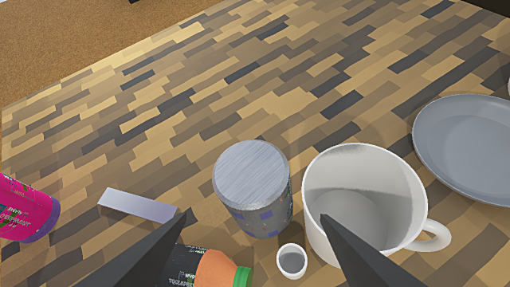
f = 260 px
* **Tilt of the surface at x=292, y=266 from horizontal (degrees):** 0
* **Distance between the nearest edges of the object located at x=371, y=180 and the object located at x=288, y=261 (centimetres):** 1.3
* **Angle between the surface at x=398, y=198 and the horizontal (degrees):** 88
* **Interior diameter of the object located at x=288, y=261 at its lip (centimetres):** 2.6
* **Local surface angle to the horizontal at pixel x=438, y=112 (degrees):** 28
